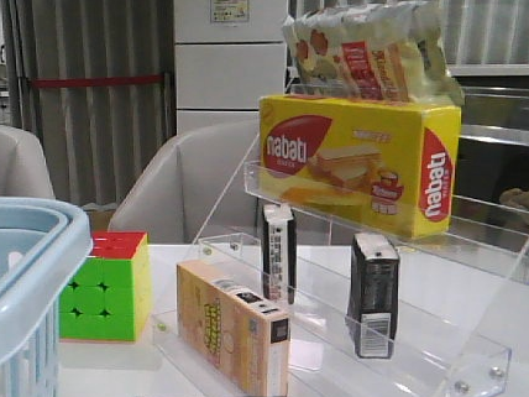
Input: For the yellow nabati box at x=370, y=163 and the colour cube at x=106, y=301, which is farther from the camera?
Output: colour cube
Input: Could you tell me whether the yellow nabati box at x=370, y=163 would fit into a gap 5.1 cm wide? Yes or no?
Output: No
